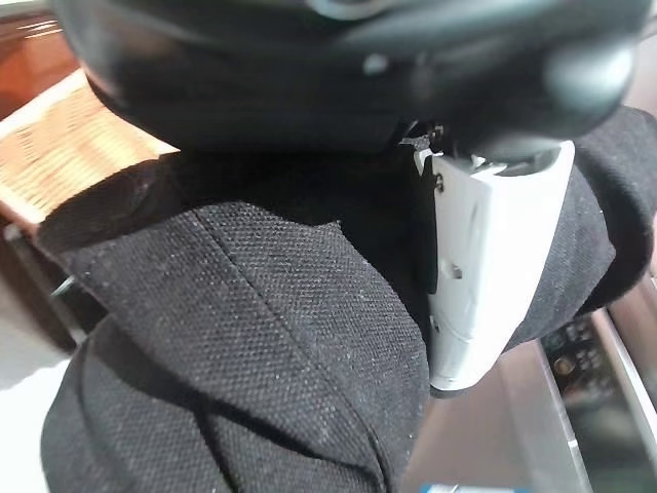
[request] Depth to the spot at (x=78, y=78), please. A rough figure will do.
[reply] 29 centimetres.
